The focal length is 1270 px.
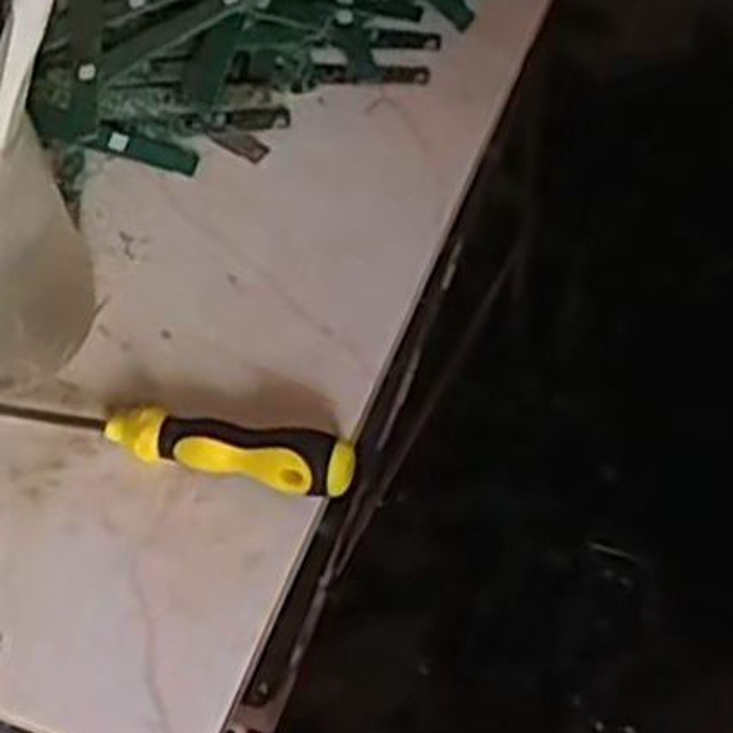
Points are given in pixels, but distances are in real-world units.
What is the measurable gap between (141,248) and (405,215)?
108mm

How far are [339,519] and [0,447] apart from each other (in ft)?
0.414

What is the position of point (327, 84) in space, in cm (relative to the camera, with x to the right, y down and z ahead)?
(-1.7, -12.3, 56.8)

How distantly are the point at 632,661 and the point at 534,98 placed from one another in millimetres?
397

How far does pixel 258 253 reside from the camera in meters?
0.514

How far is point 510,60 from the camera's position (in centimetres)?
57.0

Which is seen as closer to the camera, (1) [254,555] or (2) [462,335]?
(1) [254,555]

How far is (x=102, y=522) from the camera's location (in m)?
0.447

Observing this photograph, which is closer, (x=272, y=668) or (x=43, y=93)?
(x=272, y=668)

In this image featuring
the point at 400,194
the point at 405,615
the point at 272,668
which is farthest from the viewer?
the point at 405,615

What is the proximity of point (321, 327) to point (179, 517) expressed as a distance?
0.097m

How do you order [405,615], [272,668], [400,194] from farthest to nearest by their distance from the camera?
[405,615] → [400,194] → [272,668]

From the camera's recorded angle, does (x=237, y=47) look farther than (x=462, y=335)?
No

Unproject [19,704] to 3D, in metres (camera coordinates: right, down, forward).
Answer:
(-0.112, 0.110, 0.410)

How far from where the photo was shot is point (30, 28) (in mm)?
381

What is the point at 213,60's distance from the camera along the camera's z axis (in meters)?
0.562

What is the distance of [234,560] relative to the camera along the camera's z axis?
17.18 inches

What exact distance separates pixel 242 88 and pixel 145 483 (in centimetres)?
19.4

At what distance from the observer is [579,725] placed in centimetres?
82.3

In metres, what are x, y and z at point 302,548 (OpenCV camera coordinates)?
(-0.022, 0.063, 0.436)

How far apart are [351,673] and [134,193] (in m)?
0.431

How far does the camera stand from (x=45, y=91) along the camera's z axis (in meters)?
0.561

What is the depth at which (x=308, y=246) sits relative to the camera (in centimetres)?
52.0
